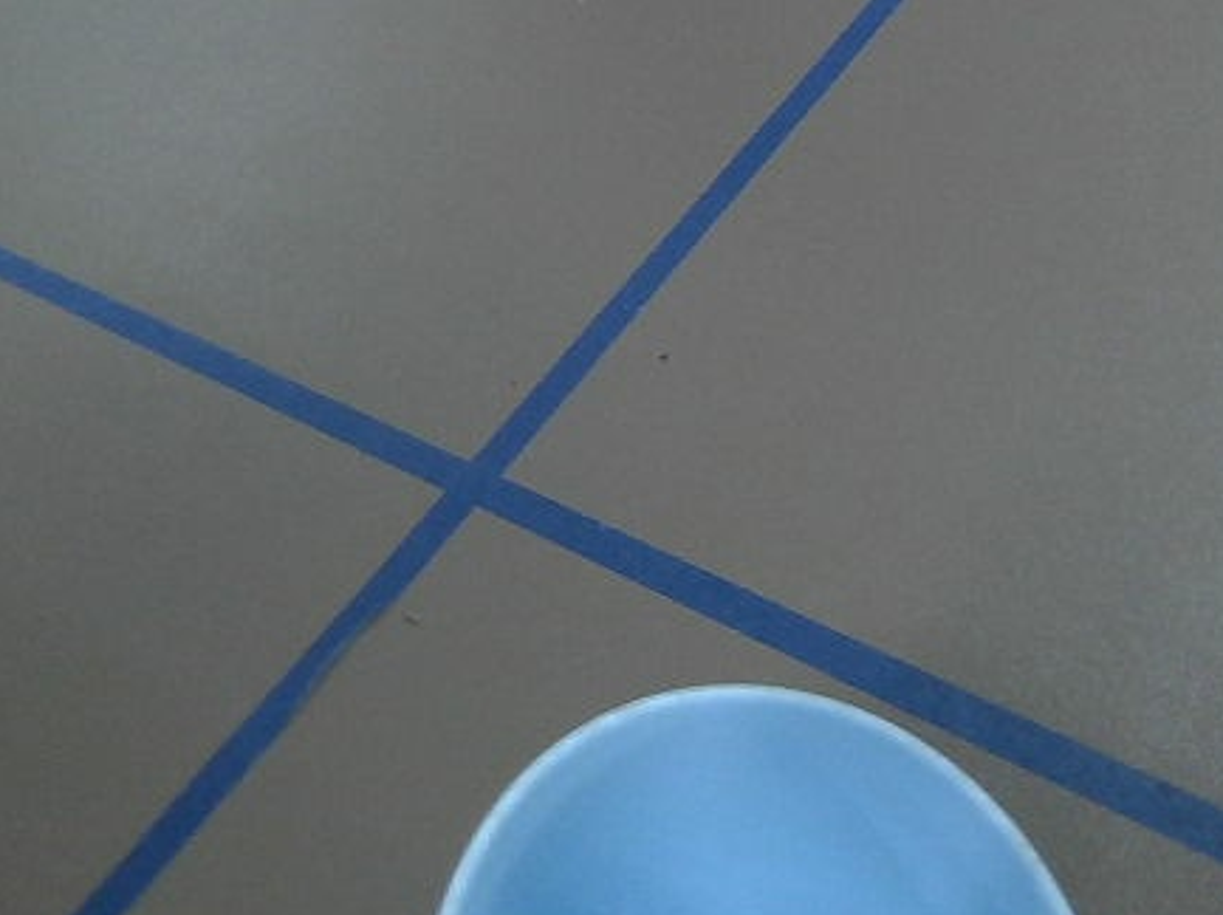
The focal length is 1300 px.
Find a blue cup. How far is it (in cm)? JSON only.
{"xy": [744, 882], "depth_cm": 16.3}
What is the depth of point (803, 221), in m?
0.364
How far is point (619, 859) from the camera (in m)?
0.157
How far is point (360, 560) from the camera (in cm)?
31.6
